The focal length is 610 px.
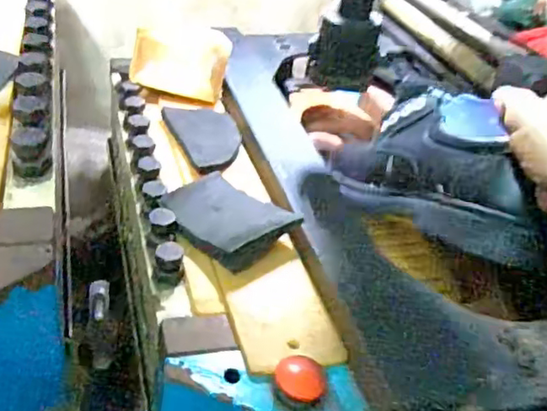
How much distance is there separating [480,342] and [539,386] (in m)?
0.044

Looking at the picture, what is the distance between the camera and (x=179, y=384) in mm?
414

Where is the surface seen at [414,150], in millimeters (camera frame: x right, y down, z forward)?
(126, -50, 569)

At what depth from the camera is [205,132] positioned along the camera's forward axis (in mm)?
609

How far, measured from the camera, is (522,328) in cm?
45.9

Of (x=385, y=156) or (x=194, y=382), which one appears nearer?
(x=194, y=382)

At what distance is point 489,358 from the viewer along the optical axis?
0.439m

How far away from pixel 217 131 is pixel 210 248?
16.7 centimetres

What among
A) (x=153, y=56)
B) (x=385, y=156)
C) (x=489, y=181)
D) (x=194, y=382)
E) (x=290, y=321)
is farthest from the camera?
(x=153, y=56)

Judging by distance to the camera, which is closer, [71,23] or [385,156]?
[385,156]

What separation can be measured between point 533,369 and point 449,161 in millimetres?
171

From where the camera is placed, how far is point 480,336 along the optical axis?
1.482ft

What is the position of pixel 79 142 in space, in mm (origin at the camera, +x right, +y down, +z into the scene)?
(-293, -95, 893)

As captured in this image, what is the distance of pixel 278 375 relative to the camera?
39.8 cm

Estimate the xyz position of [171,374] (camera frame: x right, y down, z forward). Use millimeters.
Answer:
(-69, 114, 411)

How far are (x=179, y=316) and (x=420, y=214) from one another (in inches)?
8.72

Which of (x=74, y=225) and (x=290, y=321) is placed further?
(x=74, y=225)

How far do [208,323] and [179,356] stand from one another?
0.128 feet

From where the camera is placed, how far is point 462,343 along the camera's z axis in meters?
0.446

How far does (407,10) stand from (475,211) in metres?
0.358

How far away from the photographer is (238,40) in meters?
0.830

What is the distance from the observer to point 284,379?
0.396 metres

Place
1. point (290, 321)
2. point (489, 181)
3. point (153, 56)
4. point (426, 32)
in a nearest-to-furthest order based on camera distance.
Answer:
point (290, 321), point (489, 181), point (153, 56), point (426, 32)
